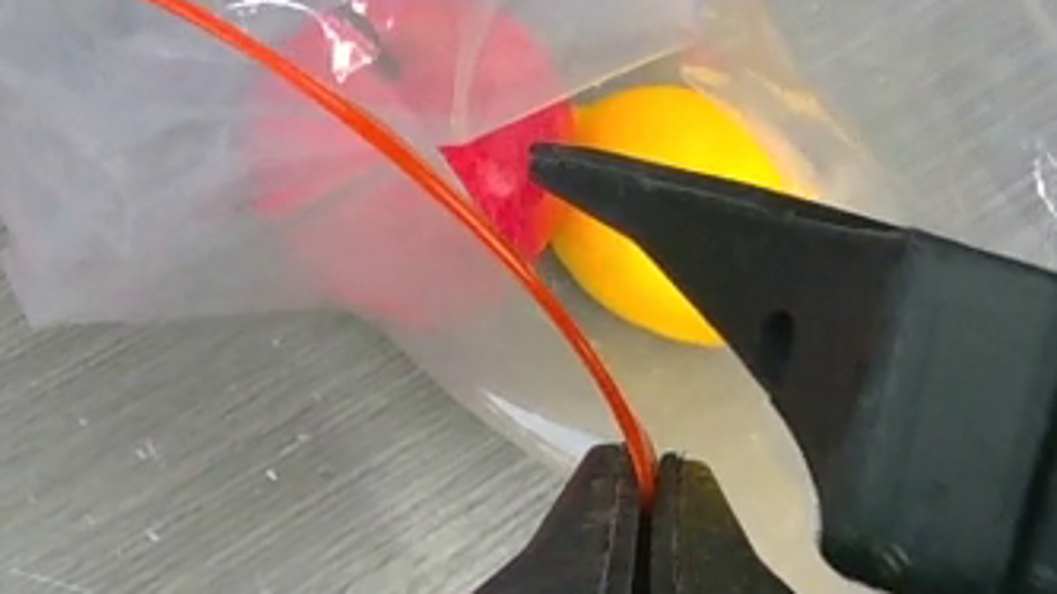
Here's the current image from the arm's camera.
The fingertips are 218 millimeters off the work surface.
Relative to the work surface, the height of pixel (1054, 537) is 297 millimeters.
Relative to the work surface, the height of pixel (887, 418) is 290 millimeters.
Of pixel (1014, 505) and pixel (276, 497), pixel (1014, 505) is higher.
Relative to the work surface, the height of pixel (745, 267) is 246 millimeters.
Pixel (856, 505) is 289 millimeters above the work surface.
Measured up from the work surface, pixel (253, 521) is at 0 millimeters.
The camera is 361 millimeters above the work surface.
